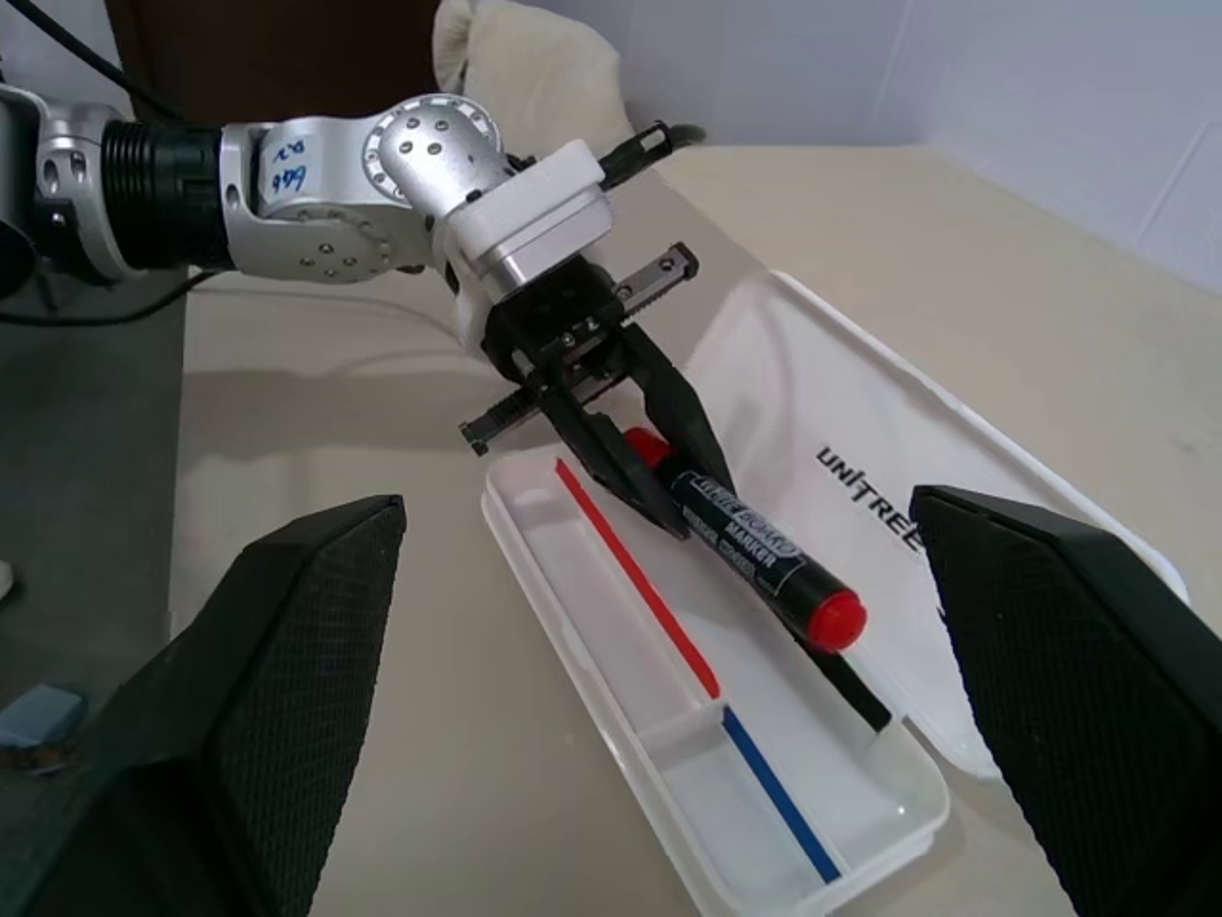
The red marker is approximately 2 cm in width.
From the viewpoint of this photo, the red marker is 22 cm away.
